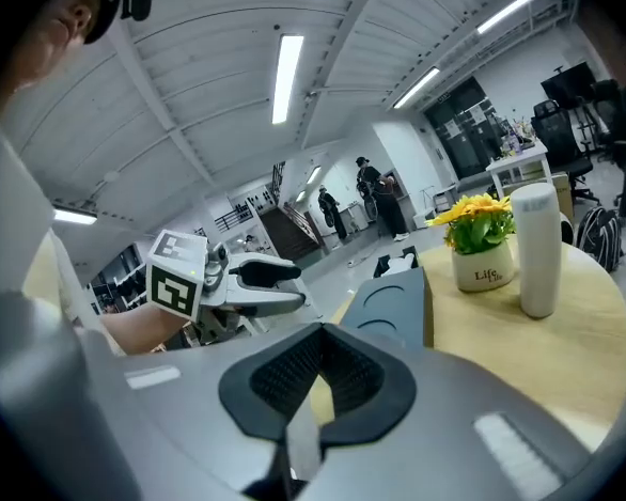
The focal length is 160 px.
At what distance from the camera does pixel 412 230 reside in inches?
115.56

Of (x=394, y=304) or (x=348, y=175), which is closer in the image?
(x=394, y=304)

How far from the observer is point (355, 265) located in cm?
286.0

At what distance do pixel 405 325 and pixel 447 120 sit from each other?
17.854 ft

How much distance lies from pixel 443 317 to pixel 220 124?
9.503 feet

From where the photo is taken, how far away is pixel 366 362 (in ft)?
0.214

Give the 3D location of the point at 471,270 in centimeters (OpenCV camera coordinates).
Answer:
(28.3, 4.0, 21.3)

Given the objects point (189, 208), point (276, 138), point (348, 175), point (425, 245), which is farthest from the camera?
point (348, 175)

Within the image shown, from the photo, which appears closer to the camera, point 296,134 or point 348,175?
point 296,134

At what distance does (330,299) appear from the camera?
2131 mm

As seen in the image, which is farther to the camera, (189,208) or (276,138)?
(189,208)

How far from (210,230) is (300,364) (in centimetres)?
341.2

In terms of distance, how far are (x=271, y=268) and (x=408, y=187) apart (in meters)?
3.503

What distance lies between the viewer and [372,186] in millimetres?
2557

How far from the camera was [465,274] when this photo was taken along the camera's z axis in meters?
0.227

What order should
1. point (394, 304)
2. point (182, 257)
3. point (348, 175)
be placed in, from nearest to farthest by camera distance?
point (182, 257) < point (394, 304) < point (348, 175)

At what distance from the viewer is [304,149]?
324.8cm

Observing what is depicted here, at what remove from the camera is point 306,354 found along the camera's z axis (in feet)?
0.289

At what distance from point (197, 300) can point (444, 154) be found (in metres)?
5.531

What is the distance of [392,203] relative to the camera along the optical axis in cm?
273.3

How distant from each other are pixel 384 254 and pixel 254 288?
108.03 inches

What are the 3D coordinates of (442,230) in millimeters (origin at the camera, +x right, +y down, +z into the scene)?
(2074, -313, 2121)

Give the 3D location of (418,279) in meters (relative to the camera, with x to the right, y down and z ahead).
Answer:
(0.195, 0.056, 0.264)
